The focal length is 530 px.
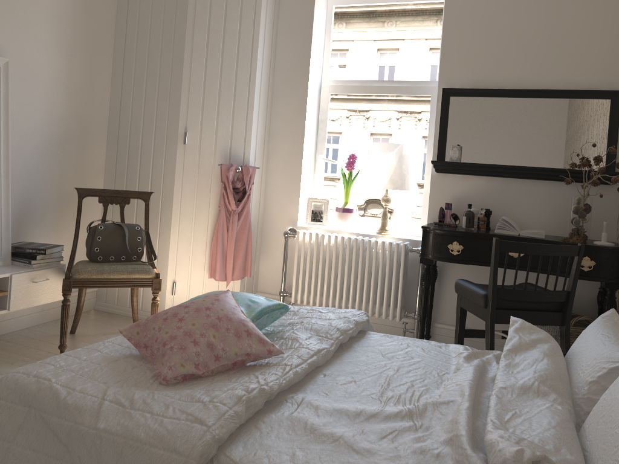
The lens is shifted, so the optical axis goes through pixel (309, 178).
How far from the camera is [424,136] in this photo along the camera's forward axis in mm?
3899

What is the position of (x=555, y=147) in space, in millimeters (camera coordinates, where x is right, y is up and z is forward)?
(1538, 196, 3339)

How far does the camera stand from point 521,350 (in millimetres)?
1739

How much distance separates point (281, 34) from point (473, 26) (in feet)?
4.59

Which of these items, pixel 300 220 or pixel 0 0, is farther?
pixel 300 220

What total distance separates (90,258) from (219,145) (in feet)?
3.78

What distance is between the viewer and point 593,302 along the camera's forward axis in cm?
325

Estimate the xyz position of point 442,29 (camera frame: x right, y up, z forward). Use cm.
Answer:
(97, 109, 388)

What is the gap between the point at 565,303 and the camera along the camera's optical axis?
8.45 feet

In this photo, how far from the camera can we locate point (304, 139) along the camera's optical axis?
397 cm

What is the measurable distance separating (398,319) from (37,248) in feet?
7.39

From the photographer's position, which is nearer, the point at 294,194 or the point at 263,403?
the point at 263,403

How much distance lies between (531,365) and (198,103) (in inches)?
107

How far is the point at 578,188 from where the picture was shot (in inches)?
130

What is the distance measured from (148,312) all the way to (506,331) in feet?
7.59

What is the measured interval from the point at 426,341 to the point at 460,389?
0.56 m

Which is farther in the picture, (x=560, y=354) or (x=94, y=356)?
(x=560, y=354)

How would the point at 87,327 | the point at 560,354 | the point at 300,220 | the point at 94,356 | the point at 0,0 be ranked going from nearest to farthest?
the point at 94,356, the point at 560,354, the point at 0,0, the point at 87,327, the point at 300,220

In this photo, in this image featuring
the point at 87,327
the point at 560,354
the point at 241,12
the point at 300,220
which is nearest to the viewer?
the point at 560,354

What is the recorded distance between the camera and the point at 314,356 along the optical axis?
1640 millimetres

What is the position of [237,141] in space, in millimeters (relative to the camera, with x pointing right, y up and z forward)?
(-507, 260, 3775)

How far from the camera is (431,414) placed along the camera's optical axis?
4.52ft

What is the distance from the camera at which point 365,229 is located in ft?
13.3
